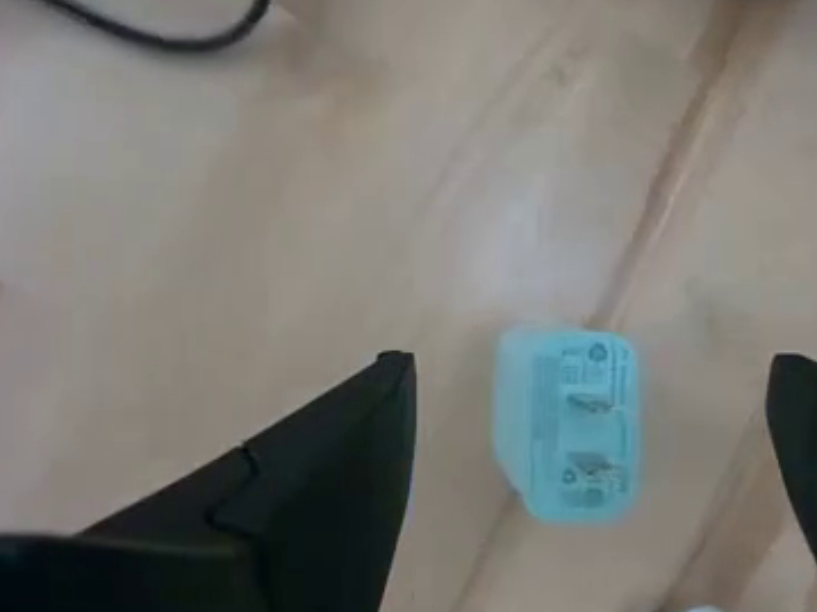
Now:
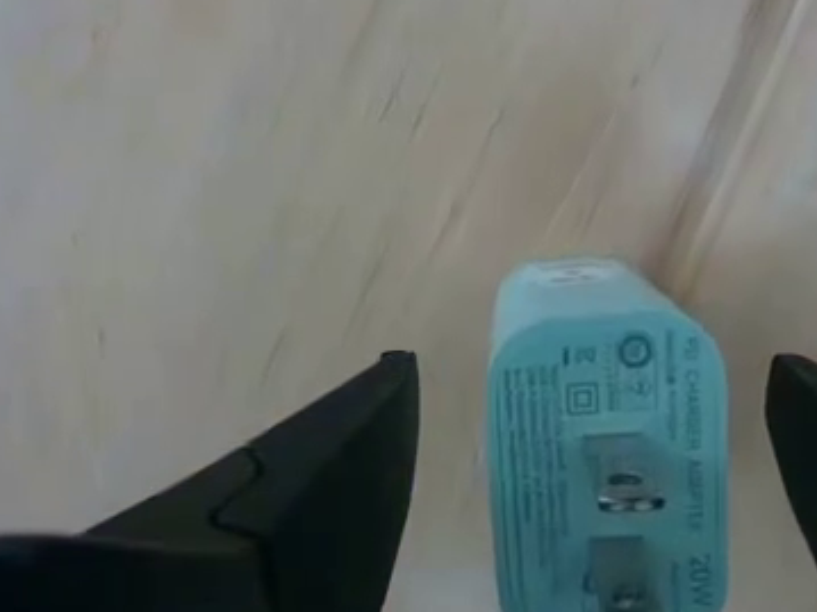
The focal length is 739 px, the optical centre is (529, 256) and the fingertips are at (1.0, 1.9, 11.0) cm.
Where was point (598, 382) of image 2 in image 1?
[578, 367]
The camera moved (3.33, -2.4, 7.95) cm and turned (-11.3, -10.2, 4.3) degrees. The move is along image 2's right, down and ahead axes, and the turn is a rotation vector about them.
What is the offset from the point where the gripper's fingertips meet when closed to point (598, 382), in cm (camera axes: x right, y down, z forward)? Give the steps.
Match in image 1: (578, 367)
Lens distortion: small
Without the rotation = (578, 367) rotated by (11.3, 10.2, -4.3) degrees = (715, 212)
Disparity in y = 212 − 382 = -170 px
Pixels from centre = 212 − 256 = -44 px
Depth = (focal length × move down − pixels from centre × move ahead) ÷ disparity = (739 × (-2.4) − (-44) × 7.95) ÷ (-170) = (-1773.6 − (-349.8)) ÷ (-170) = -1423.8 ÷ (-170) = 8.4 cm
Right of the camera = (x − centre x) × depth ÷ focal length = (598 − 529) × 8.4 ÷ 739 = 0.8 cm
Down from the camera = (y − centre y) × depth ÷ focal length = (382 − 256) × 8.4 ÷ 739 = 1.4 cm
From the fingertips = (right, down, depth) − fingertips = (0.8, 1.4, 8.4) − (1.0, 1.9, 11.0) = (-0.2, -0.5, -2.6) cm
Would closing now pinch that exact spot? maybe
